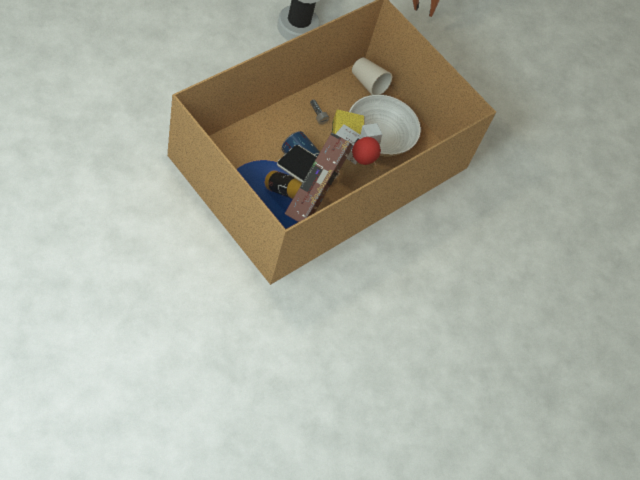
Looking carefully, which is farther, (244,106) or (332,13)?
(332,13)

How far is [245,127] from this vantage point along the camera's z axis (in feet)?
7.80

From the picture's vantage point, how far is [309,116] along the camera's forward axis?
95.67 inches

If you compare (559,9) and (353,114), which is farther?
(559,9)

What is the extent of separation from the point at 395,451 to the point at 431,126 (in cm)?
84.1

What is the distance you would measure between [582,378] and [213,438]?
817 mm

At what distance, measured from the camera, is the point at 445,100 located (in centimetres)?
237.5

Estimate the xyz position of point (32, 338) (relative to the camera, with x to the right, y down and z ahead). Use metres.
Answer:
(-0.577, 0.198, 2.013)

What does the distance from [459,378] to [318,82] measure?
0.83m

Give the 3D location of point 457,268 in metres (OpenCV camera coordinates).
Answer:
(0.313, 0.065, 2.282)

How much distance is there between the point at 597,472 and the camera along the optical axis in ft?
6.83

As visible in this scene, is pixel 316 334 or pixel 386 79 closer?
pixel 316 334

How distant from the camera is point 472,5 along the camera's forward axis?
2.73 m

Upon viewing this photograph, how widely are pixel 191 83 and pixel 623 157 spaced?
1.10m

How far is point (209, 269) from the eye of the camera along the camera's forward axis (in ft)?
7.11

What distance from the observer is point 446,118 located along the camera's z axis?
240.4cm

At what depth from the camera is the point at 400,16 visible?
236.2 cm
